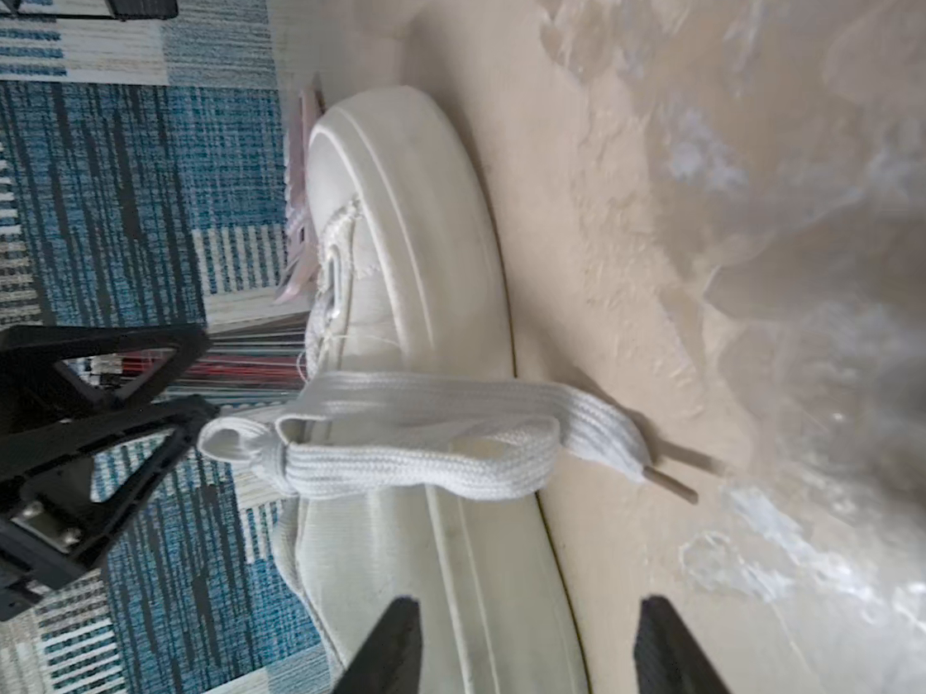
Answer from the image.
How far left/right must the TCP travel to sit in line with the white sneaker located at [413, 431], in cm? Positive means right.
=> -3.4
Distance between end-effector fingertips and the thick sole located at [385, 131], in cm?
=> 15.8
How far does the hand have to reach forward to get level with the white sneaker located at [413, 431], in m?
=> 0.077
